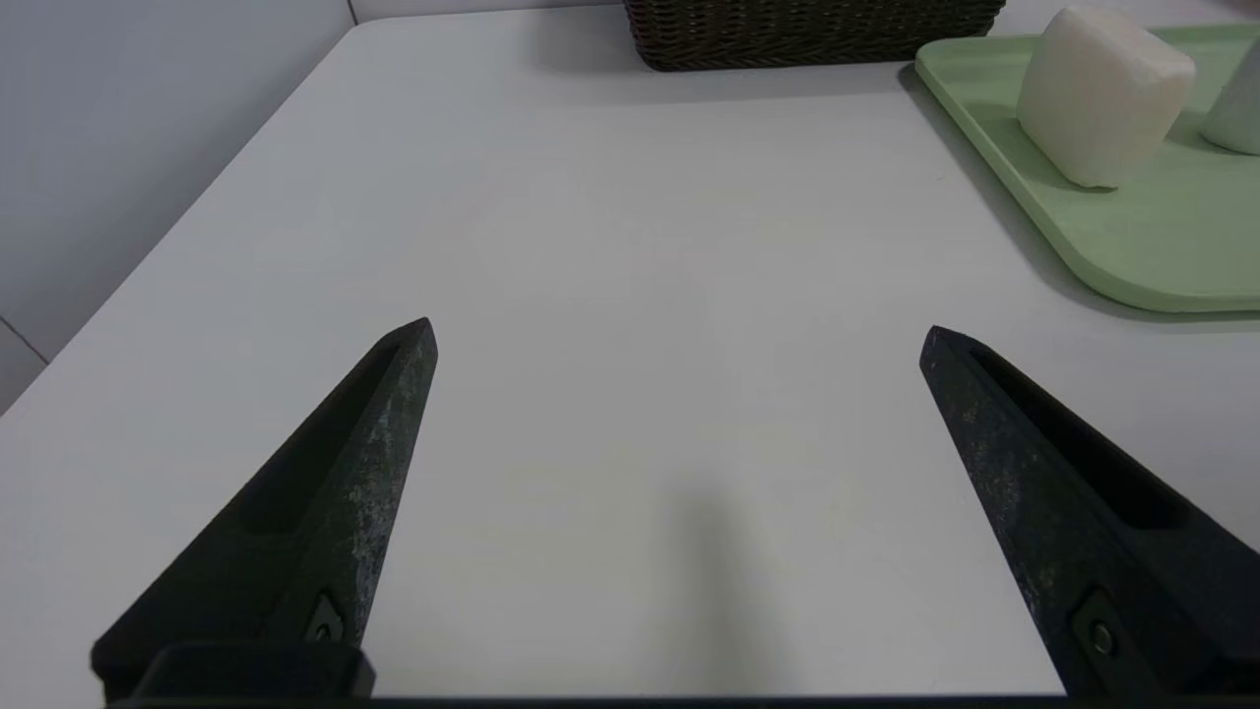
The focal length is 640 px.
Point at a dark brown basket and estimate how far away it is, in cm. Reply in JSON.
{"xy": [808, 30], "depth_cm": 40.5}
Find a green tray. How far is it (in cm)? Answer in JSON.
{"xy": [1131, 266], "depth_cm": 26.2}
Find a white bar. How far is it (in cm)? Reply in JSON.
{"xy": [1102, 95], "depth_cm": 28.2}
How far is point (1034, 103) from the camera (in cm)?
32.7
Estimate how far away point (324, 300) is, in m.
0.28
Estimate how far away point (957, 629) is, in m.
0.16
